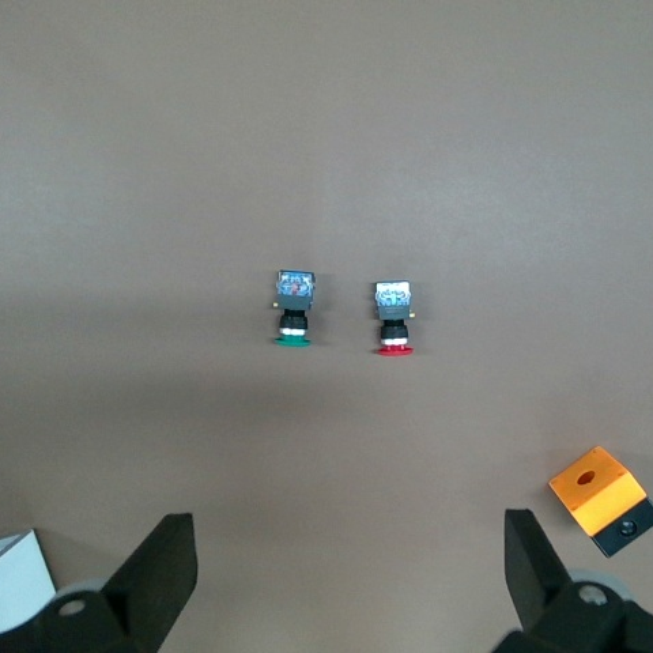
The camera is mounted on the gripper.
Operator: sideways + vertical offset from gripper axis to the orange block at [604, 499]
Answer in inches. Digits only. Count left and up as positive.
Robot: [-9.3, -6.1]
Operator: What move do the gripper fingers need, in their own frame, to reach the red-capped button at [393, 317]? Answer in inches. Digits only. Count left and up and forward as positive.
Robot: [-0.9, +1.0, +15.3]
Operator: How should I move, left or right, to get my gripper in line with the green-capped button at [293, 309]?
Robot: left
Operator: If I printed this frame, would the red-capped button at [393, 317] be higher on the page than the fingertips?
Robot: yes
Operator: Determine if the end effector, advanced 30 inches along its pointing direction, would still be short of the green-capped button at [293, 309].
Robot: no
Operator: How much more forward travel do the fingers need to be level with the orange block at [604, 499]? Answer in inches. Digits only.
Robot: 13.7
